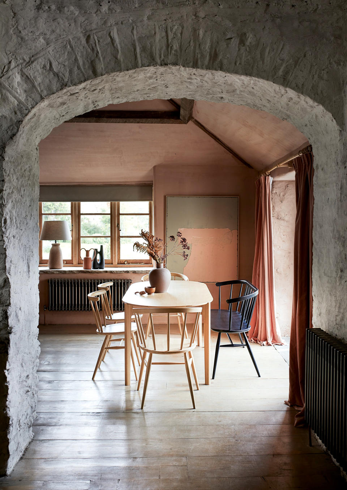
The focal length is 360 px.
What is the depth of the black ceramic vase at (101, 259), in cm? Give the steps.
Endpoints: (100, 245), (100, 269)
Actual span ≈ 36.0 cm
Span in pixels = 269 − 245 = 24 px
Distance = focal length × actual span ÷ span in pixels = 360 × 36.0 ÷ 24 = 540.0 cm
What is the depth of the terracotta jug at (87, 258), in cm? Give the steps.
Endpoints: (83, 248), (83, 269)
Actual span ≈ 32.0 cm
Span in pixels = 269 − 248 = 21 px
Distance = focal length × actual span ÷ span in pixels = 360 × 32.0 ÷ 21 = 548.6 cm
